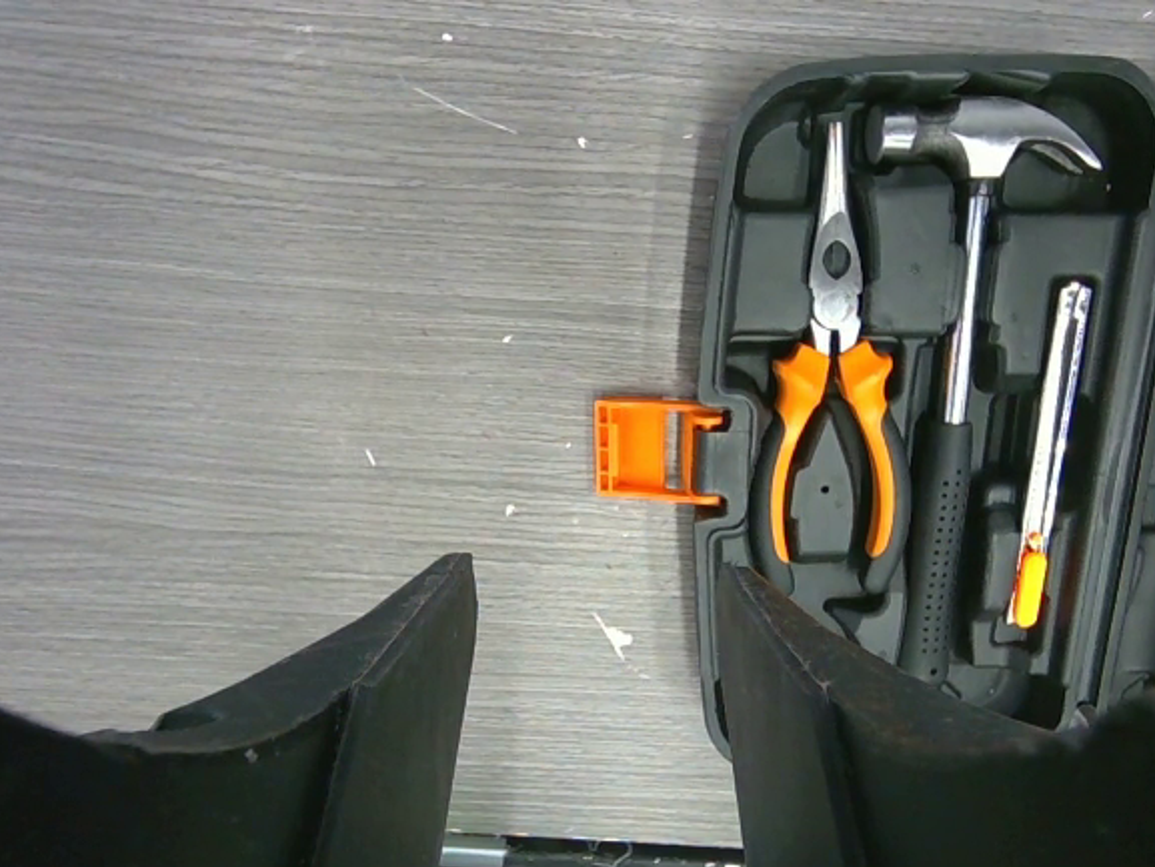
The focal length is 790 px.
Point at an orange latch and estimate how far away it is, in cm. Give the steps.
Pixel: (641, 461)
Opposite edges: (657, 500), (659, 400)
Span in pixels = √((659 - 657)² + (500 - 400)²) = 100 px
Real span ≈ 3.7 cm
Depth = focal length × real span / span in pixels = 790 × 3.7 / 100 = 29.2 cm
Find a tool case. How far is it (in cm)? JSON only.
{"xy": [1145, 589], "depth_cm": 29.0}
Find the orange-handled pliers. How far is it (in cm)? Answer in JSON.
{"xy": [833, 331], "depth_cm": 26.5}
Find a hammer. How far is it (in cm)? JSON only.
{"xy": [975, 135], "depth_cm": 24.9}
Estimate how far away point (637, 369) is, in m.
0.293
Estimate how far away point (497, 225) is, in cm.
27.8
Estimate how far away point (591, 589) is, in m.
0.316
